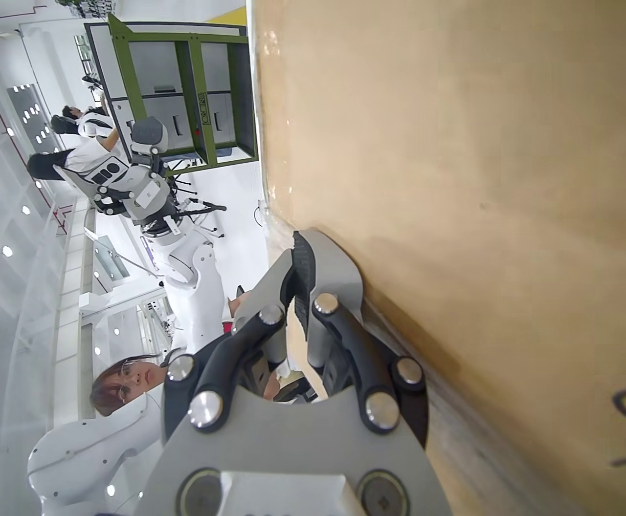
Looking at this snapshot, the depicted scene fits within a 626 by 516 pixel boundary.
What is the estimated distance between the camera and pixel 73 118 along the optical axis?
89.62 inches

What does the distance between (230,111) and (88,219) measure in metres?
5.532

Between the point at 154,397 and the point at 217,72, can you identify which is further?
the point at 217,72

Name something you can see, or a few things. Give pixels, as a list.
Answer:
- box (439, 147)

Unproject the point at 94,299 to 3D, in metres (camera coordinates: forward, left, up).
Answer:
(4.659, 4.269, -1.011)

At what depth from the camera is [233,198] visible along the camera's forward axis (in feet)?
8.830

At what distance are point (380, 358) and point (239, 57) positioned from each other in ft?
5.228

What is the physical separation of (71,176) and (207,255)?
0.226m

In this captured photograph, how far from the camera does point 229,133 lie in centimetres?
161.2

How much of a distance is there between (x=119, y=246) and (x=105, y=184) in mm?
6083

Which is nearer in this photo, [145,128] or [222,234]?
[145,128]

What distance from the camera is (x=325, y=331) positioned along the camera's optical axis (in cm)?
8.4

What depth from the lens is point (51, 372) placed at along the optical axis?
3.606 m

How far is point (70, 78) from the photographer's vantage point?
156.86 inches

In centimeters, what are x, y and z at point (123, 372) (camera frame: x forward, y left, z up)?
(83.4, 65.8, -45.0)

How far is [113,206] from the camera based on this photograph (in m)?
0.295

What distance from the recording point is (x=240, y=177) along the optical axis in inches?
90.53

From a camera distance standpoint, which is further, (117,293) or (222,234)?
(117,293)
